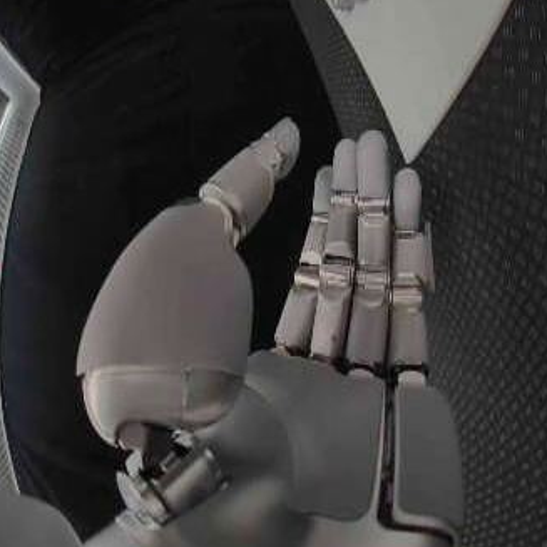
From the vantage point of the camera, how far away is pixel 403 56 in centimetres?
13.3

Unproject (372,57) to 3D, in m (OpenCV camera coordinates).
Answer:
(0.105, -0.172, 0.176)

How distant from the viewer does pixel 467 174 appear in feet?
0.38

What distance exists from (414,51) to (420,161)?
2.96 inches

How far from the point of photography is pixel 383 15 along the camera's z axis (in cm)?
13.2

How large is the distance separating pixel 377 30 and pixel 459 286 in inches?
7.79

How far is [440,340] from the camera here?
184 millimetres

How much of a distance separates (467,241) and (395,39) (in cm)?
14.5

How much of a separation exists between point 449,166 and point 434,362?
0.511 ft

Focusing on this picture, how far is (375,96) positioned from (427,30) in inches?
4.11

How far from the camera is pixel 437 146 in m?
0.14

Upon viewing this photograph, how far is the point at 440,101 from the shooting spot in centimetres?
11.6

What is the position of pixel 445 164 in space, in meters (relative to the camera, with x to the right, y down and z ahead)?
(0.132, -0.059, 0.135)

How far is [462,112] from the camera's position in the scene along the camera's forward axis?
0.337ft

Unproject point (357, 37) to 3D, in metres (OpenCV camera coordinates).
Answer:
(0.098, -0.206, 0.187)

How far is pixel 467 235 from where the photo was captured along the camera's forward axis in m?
0.13

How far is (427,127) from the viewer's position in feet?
0.46

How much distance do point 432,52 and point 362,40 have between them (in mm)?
110
